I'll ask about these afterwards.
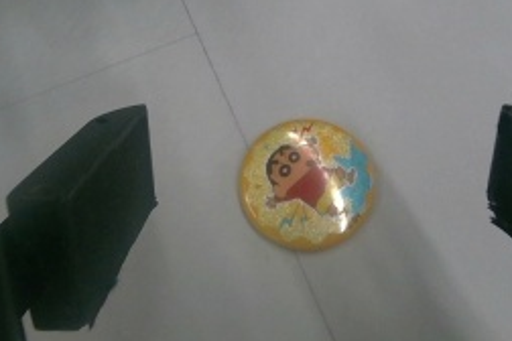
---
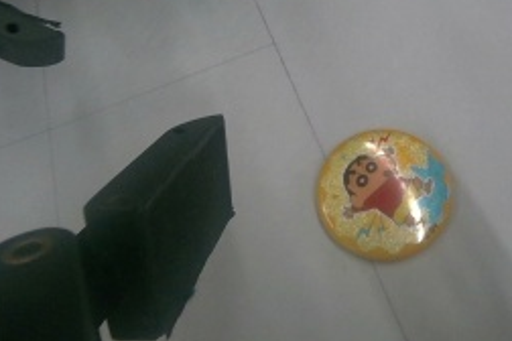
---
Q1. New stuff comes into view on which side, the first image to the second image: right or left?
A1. Left.

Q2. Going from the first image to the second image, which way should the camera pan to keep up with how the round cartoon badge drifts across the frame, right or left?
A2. Right.

